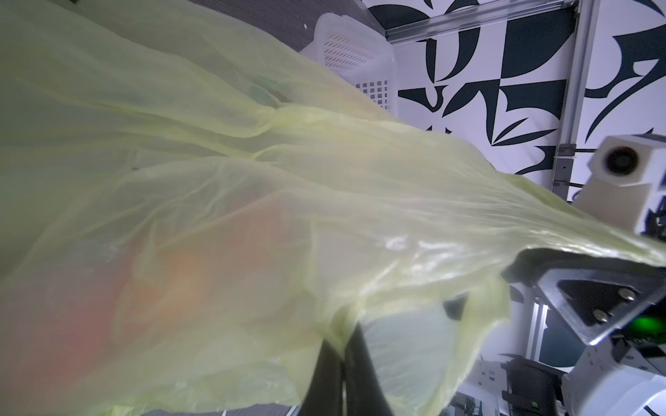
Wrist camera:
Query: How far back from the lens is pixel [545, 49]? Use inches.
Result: 22.7 in
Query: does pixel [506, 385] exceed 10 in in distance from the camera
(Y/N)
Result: Y
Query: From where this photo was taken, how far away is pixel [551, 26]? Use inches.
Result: 22.3 in
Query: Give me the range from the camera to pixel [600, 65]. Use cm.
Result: 53.2 cm
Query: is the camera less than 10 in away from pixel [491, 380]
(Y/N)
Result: N
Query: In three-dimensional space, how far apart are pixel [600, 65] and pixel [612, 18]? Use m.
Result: 0.089 m
